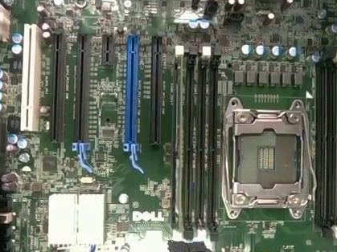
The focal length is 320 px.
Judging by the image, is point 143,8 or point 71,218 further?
point 143,8

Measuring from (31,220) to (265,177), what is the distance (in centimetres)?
20.0

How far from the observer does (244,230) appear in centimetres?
26.8

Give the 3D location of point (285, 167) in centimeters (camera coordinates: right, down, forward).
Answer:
(10.1, 3.6, 27.1)

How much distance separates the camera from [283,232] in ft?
0.89

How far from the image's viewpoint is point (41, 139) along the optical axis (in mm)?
266

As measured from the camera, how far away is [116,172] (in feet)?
0.87

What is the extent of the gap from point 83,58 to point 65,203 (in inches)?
4.71

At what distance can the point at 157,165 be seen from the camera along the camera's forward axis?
0.880 feet

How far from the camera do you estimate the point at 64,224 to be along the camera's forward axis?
253mm

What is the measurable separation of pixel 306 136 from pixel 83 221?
200 mm

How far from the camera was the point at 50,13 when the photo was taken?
0.890 ft

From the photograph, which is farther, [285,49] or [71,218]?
[285,49]

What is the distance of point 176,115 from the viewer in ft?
0.88

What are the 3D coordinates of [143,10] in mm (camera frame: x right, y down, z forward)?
(-21, -100, 275)

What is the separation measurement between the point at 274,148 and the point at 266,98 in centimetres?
4.4

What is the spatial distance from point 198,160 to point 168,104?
55mm

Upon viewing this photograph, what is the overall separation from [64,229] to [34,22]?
0.572ft

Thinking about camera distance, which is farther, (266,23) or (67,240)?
(266,23)

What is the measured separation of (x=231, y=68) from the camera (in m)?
0.28

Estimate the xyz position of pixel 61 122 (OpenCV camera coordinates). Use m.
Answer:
(-0.089, -0.003, 0.265)
